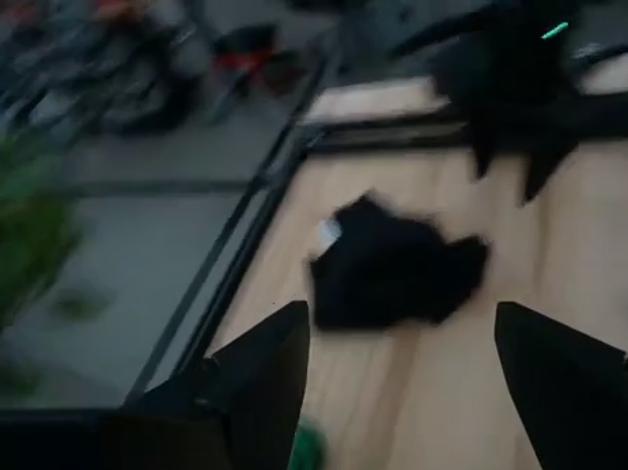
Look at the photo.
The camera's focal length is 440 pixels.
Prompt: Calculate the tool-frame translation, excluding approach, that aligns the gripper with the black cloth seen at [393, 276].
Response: It's 1.9 cm to the right and 13.3 cm down in the gripper's frame.

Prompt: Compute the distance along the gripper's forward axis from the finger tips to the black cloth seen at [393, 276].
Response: It's 33.8 cm.

